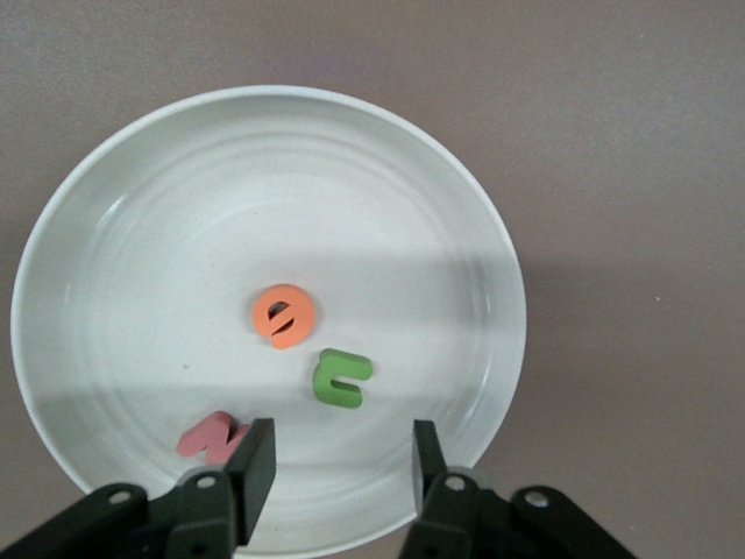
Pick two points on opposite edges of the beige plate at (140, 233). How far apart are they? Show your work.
Actual size ≈ 19.6 cm
Opposite edges: (41, 215), (503, 418)
Size in pixels = sqrt((503 - 41)^2 + (418 - 215)^2) = 505 px
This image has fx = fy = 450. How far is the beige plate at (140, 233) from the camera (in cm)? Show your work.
Distance = focal length * actual size / size in pixels = 450 * 19.6 / 505 = 17.5 cm
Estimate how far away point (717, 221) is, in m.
0.22
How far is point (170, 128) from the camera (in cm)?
15.9
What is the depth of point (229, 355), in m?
0.20
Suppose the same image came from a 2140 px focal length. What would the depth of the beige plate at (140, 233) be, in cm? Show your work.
Distance = focal length * actual size / size in pixels = 2140 * 19.6 / 505 = 83.1 cm
